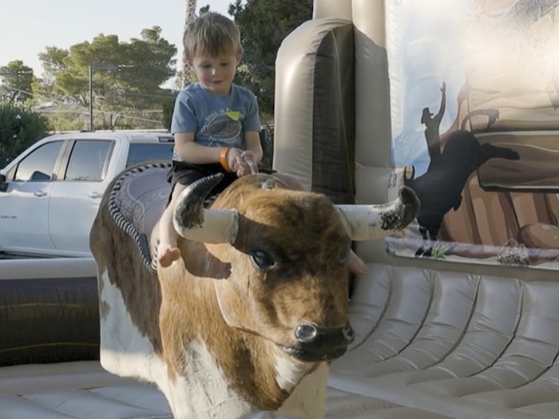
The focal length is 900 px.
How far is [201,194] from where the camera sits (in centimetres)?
203

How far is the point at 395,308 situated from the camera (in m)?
4.98

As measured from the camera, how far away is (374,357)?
4618mm

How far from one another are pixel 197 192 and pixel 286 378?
483 mm

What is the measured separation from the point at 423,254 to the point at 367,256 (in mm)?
383

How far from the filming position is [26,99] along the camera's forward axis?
4392cm

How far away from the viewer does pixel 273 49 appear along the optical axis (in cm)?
1499

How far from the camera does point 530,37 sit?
14.9 ft

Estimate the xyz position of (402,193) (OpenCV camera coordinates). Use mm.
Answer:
(285, -37, 2109)

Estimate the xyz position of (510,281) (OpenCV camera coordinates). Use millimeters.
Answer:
(1169, 364, 4599)

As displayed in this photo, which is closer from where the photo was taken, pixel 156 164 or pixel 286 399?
pixel 286 399

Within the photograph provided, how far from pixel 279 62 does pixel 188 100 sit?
9.23 ft

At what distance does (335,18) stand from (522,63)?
4.21ft

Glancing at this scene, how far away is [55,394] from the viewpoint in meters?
3.86

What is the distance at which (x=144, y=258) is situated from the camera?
2.61m

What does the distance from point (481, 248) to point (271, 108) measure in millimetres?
10360

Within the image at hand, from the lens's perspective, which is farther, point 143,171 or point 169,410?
point 169,410

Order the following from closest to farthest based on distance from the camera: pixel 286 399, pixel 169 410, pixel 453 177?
pixel 286 399
pixel 169 410
pixel 453 177

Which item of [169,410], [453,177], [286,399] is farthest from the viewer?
[453,177]

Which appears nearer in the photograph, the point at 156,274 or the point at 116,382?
the point at 156,274

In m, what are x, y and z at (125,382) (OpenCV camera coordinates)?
(-0.70, 0.79, 4.09)

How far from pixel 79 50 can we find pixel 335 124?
37825mm

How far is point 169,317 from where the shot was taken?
2380mm
